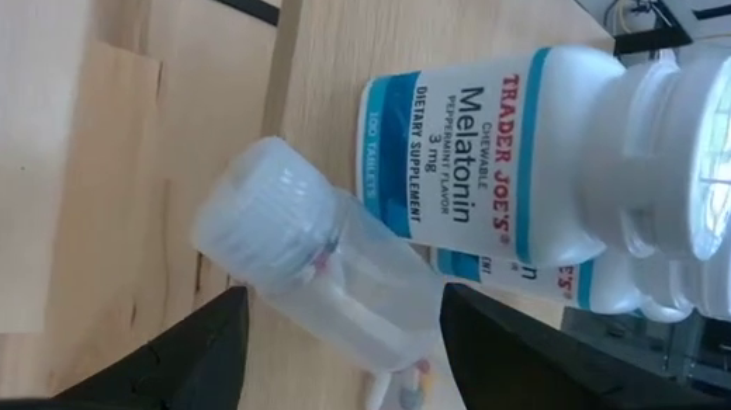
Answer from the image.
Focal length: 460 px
Query: Depth reading at the white bottle at 541,156? I need it in centimeters. Number only.
Result: 9.4
Query: To line the tool tip up with the white bottle at 541,156, do you move up or down in the image?
Result: up
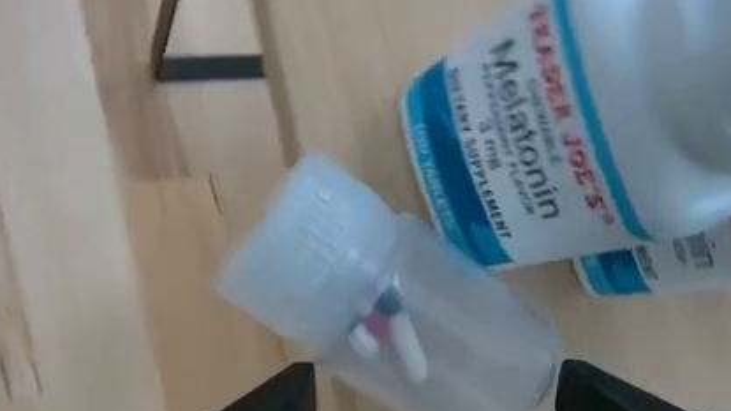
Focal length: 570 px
Query: Depth reading at the white bottle at 670,89? I need it in centimeters. Number only.
Result: 7.7
Query: To line the tool tip up with the white bottle at 670,89, do you move up or down in the image?
Result: up
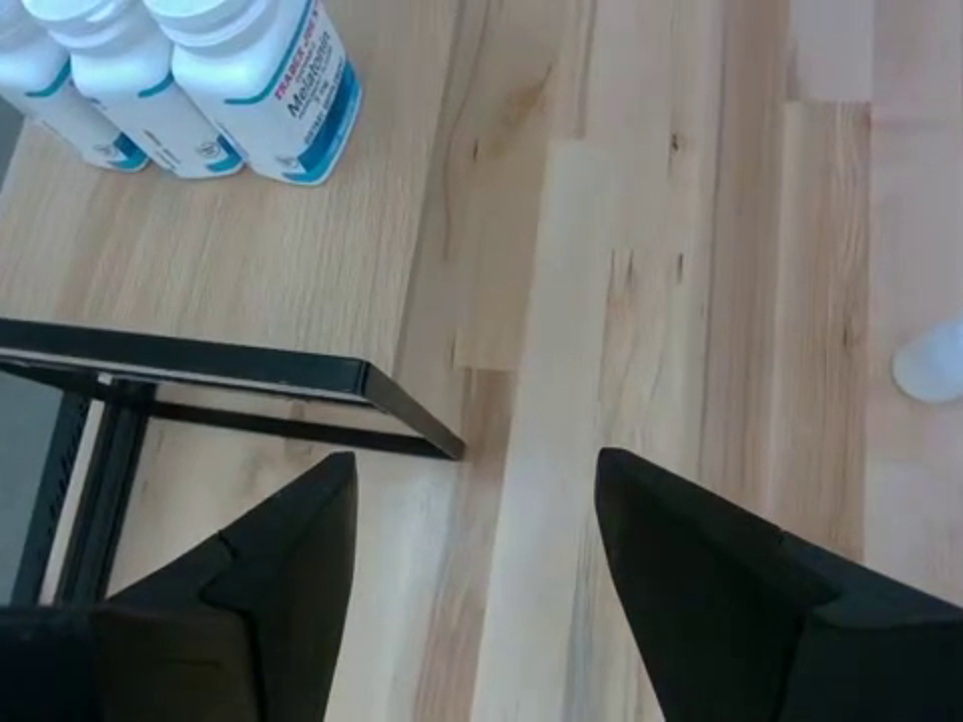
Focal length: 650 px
Query: Depth reading at the white bottle at 263,71? I need it in centimeters. Number only.
Result: 19.7
Query: To line the tool tip up with the white bottle at 263,71, do you move up or down in the image?
Result: up
